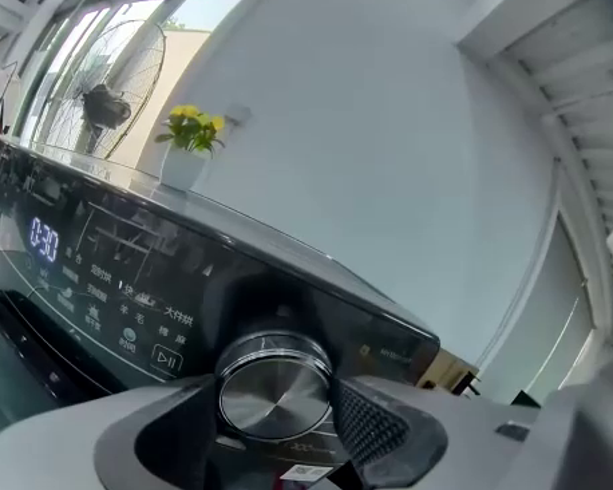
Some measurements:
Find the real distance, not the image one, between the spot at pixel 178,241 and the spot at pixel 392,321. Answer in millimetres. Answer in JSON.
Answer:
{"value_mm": 122}
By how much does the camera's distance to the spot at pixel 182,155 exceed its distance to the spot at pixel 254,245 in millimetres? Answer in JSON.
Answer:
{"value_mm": 198}
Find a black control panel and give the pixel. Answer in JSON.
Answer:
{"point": [94, 283]}
